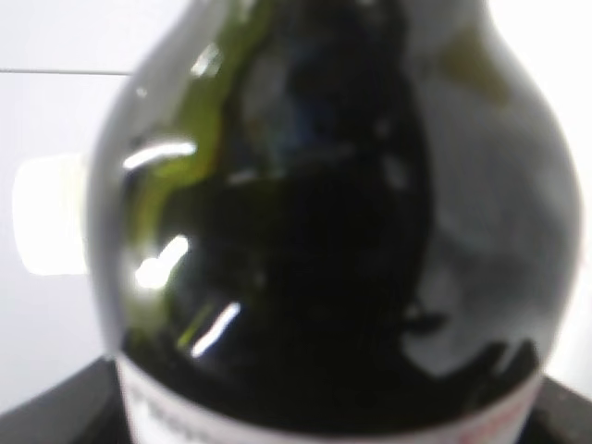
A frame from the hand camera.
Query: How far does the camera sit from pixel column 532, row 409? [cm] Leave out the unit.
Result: 7.2
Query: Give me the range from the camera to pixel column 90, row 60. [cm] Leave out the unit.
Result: 38.0
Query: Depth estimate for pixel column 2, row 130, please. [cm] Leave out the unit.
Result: 34.4
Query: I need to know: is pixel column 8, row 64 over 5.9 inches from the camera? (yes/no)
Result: yes
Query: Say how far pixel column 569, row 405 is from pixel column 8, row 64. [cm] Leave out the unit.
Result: 42.3
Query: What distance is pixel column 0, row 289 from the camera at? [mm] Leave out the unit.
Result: 311
